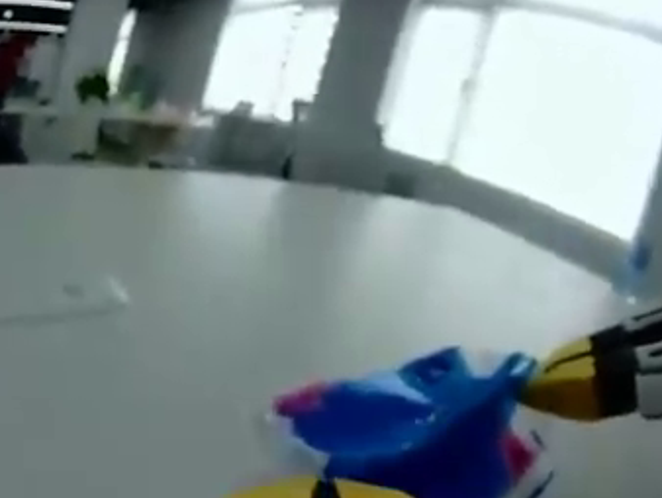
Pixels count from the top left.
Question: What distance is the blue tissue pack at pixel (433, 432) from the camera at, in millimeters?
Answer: 147 millimeters

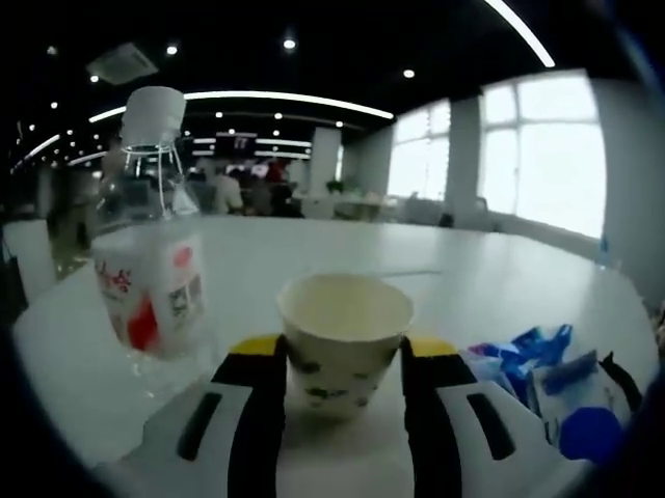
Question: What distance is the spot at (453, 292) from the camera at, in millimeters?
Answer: 315 millimeters

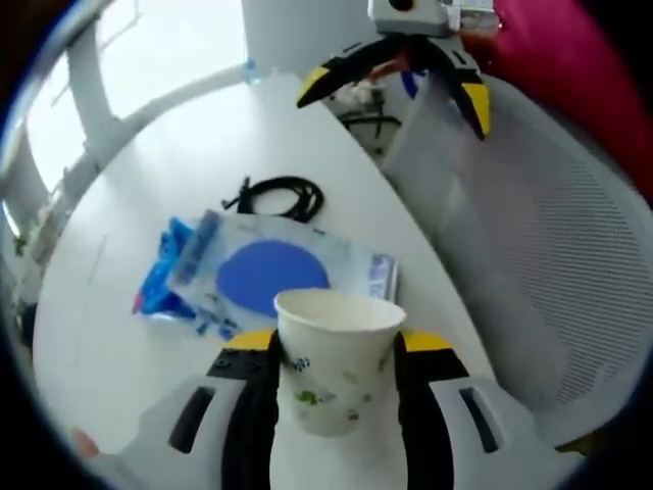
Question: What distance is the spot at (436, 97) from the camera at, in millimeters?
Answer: 211 millimeters

